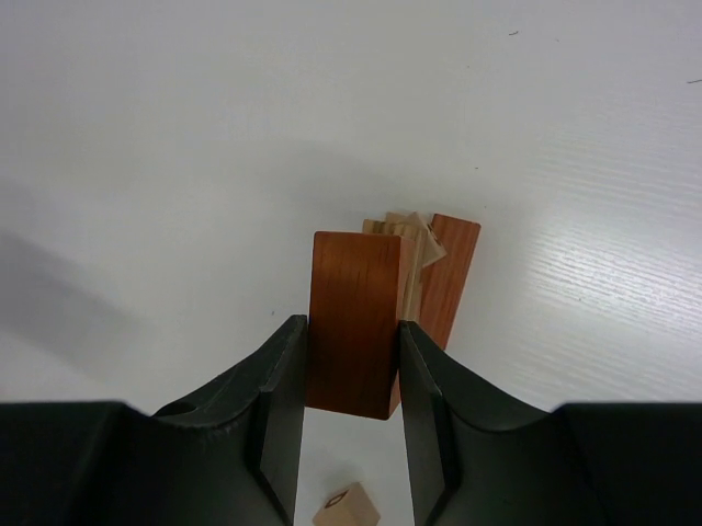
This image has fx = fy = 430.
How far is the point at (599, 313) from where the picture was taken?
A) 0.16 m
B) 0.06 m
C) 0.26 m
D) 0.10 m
C)
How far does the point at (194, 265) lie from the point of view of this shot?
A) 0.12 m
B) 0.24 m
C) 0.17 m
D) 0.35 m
D)
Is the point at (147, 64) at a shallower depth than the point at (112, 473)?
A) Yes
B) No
B)
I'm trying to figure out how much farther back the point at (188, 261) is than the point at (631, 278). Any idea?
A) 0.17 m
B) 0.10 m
B)
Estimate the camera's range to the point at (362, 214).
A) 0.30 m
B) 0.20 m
A)
